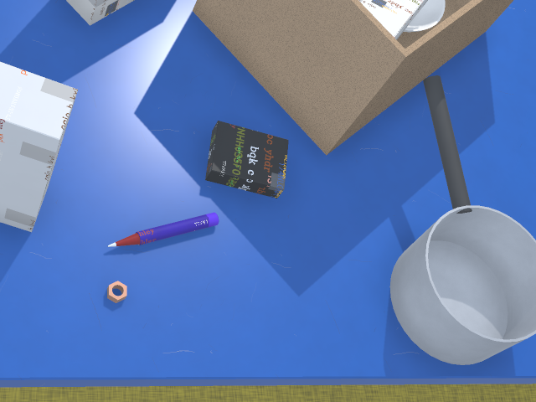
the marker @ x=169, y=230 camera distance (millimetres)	1042
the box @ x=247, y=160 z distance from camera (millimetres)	1107
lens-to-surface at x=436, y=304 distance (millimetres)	1035
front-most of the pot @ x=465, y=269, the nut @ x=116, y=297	nut
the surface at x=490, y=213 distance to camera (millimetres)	1118
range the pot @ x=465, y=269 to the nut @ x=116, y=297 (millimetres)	450
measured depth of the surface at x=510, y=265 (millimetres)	1158
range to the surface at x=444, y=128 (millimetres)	1122
